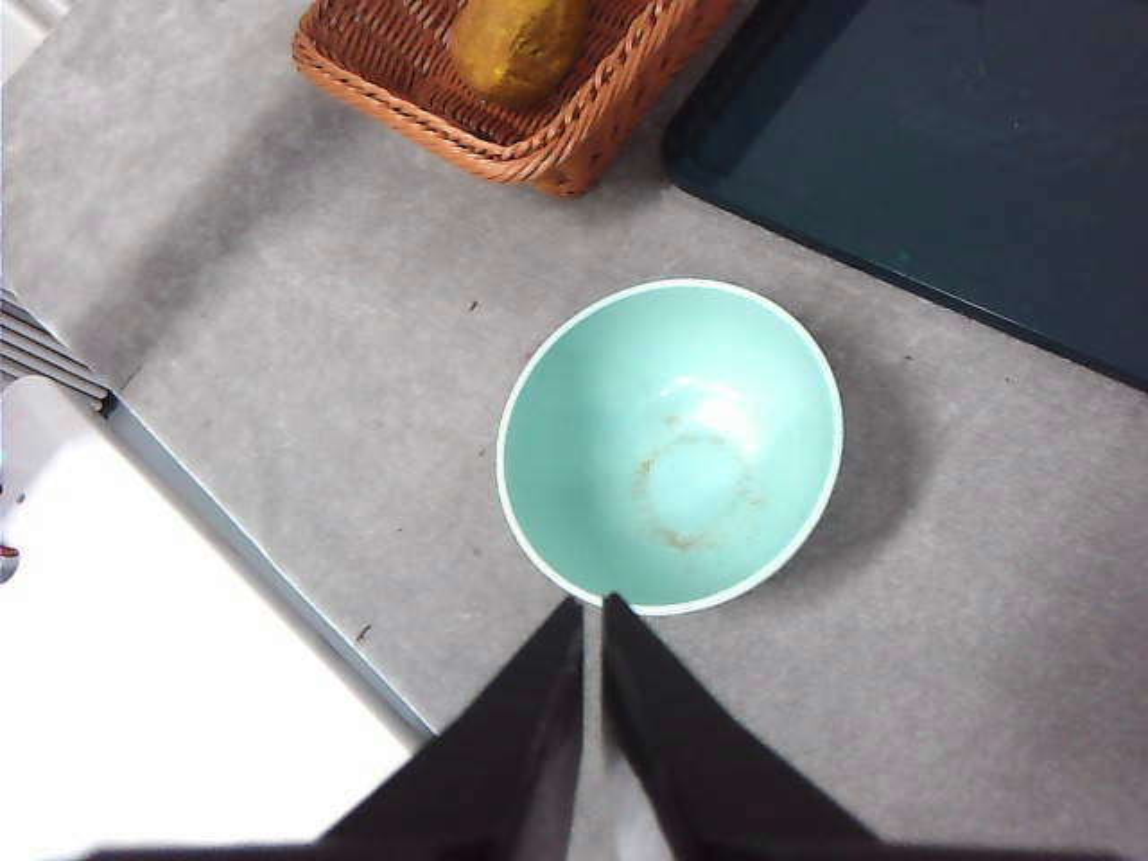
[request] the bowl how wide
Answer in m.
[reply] 0.118 metres.
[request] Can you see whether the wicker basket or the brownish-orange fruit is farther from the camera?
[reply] The brownish-orange fruit.
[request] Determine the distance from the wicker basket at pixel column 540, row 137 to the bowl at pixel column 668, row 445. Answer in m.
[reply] 0.136 metres.
